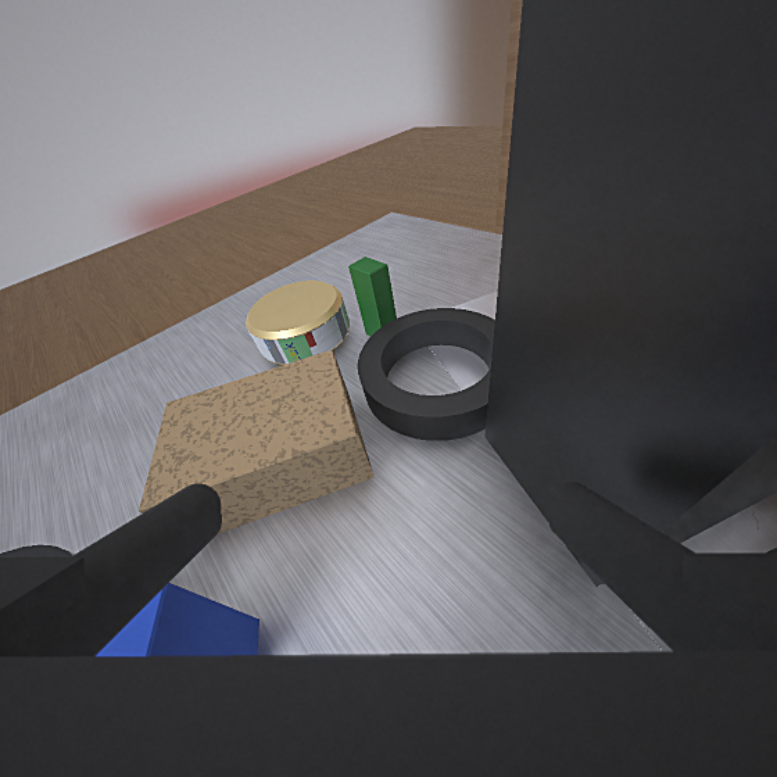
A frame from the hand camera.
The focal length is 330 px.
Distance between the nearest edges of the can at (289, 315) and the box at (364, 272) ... 1.5 centimeters
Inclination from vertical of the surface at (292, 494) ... 0 degrees
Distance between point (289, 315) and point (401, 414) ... 13.8 centimeters
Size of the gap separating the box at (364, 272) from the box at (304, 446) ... 5.9 centimeters
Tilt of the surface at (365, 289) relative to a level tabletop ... 89 degrees
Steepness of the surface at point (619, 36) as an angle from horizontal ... 90 degrees
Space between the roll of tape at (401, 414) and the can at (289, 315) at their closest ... 3.9 centimeters
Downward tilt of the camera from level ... 46 degrees
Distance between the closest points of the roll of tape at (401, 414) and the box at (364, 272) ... 0.6 centimeters
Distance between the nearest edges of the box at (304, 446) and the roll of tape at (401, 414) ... 1.1 centimeters
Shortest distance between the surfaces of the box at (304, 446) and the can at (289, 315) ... 4.9 centimeters
